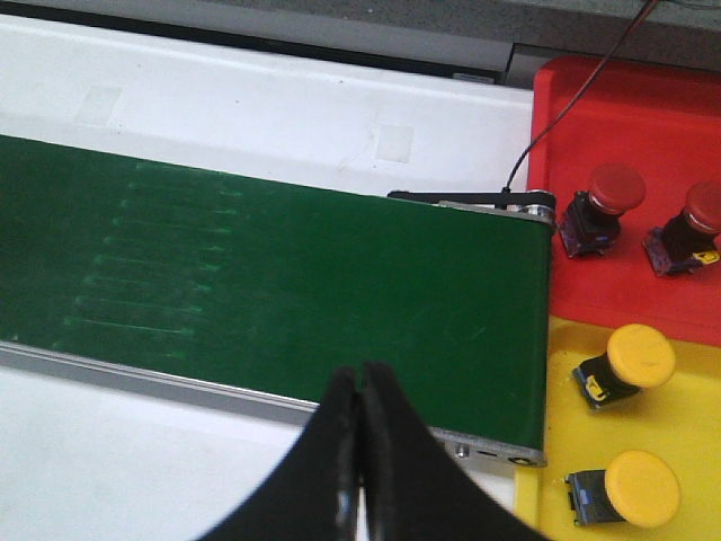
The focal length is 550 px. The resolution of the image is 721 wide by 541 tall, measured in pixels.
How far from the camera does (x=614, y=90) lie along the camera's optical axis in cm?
49.6

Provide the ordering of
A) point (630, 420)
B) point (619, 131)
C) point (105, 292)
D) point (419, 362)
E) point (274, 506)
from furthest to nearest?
1. point (619, 131)
2. point (630, 420)
3. point (105, 292)
4. point (419, 362)
5. point (274, 506)

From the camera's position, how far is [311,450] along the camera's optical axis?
0.080 metres

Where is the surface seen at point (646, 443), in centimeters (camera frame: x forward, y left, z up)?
(36.7, -18.9, -12.2)

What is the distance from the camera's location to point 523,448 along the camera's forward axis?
0.301 m

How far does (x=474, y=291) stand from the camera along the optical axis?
1.134 feet

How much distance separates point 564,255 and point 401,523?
402 mm

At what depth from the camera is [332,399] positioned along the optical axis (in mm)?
96

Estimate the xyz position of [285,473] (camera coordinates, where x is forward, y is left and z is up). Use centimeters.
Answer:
(7.5, 1.0, -2.9)

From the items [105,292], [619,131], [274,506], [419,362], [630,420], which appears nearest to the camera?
[274,506]

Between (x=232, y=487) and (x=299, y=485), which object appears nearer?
(x=299, y=485)

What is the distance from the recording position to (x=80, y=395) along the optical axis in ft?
1.273

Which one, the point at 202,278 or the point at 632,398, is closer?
the point at 202,278

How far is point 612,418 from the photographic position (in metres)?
0.374

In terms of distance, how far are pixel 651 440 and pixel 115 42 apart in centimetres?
58.3

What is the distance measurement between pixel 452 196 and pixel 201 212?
17.3 cm

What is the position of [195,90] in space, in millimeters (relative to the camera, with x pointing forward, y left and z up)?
(528, 153, 158)

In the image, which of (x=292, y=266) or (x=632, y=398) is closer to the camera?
(x=292, y=266)

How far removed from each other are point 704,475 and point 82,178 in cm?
45.8

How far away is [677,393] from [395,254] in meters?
0.217

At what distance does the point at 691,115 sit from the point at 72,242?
0.510 metres

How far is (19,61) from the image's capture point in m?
0.552

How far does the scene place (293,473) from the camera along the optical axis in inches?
2.93
